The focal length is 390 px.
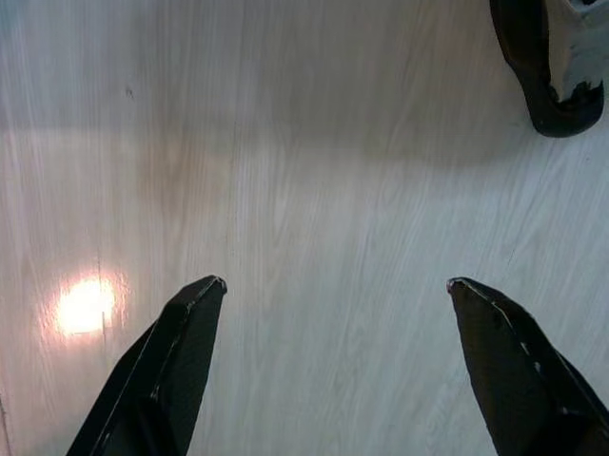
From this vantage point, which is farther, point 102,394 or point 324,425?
point 324,425

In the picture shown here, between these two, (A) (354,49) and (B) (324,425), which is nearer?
(A) (354,49)

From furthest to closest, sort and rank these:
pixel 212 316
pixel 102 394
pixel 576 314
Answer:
1. pixel 576 314
2. pixel 212 316
3. pixel 102 394

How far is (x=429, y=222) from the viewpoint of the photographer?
40.3cm

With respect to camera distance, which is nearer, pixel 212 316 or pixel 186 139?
pixel 212 316

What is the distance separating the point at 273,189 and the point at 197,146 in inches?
3.28

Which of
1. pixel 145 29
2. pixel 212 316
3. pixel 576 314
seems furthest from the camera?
pixel 576 314

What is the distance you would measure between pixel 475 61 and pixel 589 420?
34.3 centimetres

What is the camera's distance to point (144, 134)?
1.205 feet

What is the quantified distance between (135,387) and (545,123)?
38.9 centimetres

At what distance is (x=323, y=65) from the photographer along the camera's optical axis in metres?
0.345

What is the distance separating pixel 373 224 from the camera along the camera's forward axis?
405 mm

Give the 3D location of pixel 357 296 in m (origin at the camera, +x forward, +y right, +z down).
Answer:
(0.441, 0.056, 0.080)

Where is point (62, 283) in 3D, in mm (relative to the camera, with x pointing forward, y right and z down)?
(429, -272, 63)

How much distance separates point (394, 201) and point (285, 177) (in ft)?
0.369

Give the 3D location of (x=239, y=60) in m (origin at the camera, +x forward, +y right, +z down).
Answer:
(0.344, -0.061, -0.148)

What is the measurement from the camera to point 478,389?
9.5cm

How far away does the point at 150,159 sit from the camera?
376mm

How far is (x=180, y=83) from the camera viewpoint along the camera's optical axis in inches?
13.83

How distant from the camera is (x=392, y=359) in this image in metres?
0.478

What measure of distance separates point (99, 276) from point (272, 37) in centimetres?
30.8

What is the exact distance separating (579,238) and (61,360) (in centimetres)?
60.7

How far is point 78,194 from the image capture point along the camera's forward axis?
38.9cm
